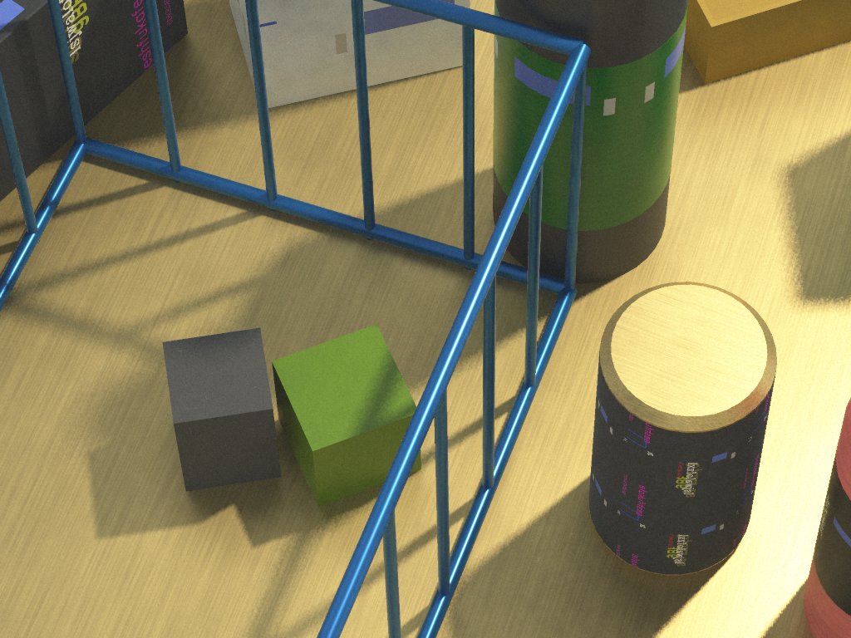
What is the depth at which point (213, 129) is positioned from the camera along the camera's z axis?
4.008 ft

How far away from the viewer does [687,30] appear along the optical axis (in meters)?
1.232

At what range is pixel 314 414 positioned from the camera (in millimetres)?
1086

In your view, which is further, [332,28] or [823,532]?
[332,28]

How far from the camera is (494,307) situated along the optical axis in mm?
998

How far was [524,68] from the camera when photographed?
3.495 feet

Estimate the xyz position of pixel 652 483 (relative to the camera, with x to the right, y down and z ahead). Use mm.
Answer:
(86, 62, 1033)

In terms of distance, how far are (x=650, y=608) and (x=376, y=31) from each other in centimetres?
29.0

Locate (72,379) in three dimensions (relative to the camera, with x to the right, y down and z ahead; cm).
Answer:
(-14.9, 2.5, 115.1)

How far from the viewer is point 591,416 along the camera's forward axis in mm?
1137

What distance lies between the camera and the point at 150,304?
1.171 meters

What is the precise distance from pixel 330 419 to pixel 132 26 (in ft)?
0.753

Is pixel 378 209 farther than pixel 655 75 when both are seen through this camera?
Yes

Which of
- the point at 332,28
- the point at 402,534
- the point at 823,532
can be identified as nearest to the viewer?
the point at 823,532

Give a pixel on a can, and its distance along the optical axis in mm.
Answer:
[679, 426], 996 mm

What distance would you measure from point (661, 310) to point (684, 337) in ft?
0.048

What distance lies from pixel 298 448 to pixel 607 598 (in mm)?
140

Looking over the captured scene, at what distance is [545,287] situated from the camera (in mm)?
1166
